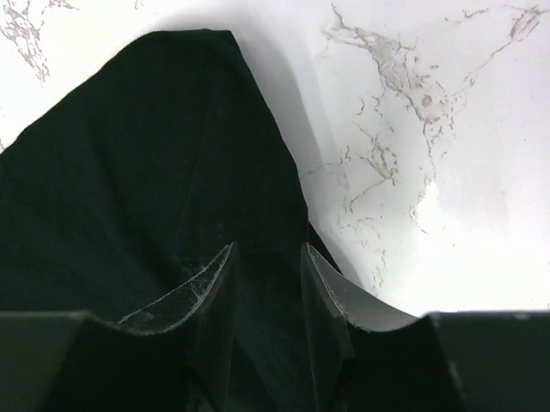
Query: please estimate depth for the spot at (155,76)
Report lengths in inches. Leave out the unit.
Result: 7.2
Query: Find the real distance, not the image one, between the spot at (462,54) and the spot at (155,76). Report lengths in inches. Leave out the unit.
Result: 5.9
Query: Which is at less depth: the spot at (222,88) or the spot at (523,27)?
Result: spot at (523,27)
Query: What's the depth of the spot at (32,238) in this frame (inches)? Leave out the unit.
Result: 9.6
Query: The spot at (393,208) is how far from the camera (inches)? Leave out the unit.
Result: 6.4
